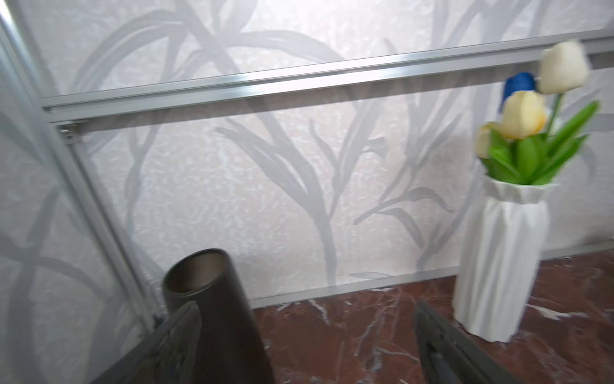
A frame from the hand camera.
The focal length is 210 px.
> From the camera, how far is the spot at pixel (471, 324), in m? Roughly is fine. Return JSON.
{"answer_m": 0.34}
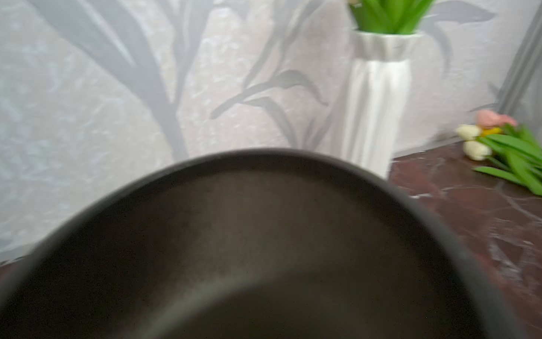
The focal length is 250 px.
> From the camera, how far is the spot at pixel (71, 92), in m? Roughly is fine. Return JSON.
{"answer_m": 0.31}
